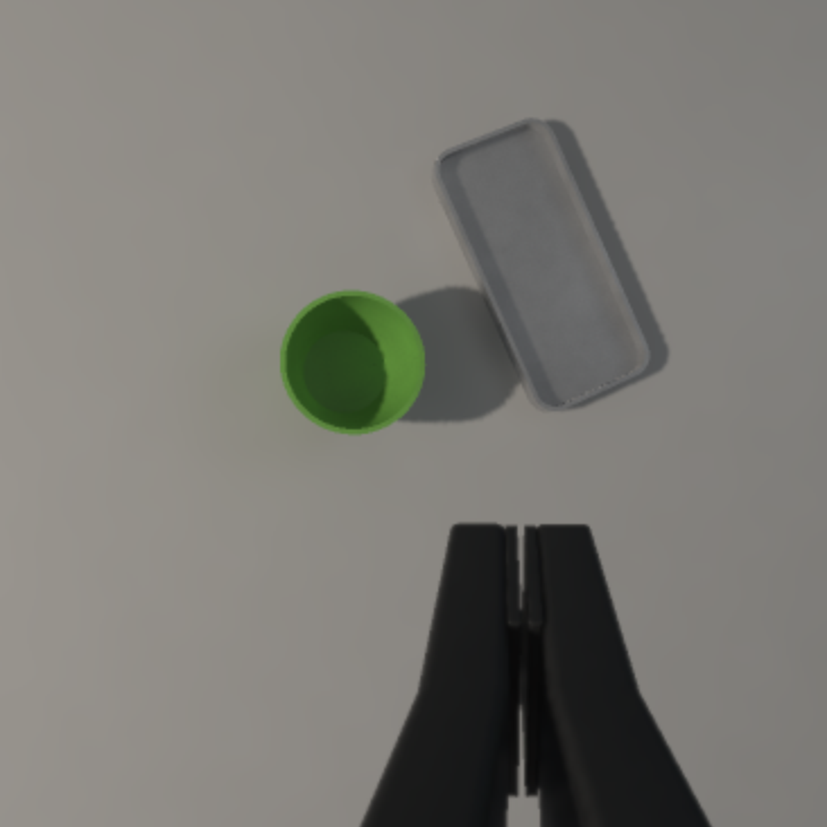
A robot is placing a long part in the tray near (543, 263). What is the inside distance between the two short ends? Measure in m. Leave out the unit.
0.12
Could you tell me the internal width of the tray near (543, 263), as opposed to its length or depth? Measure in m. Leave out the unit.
0.05
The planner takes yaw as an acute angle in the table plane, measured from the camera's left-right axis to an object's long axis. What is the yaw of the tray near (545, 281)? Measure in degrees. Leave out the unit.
66
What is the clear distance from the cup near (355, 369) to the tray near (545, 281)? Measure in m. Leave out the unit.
0.05
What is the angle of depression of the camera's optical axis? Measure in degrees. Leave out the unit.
80
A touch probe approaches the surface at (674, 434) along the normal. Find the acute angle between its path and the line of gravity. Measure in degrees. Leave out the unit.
0
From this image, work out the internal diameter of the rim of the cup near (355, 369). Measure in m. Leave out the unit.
0.05
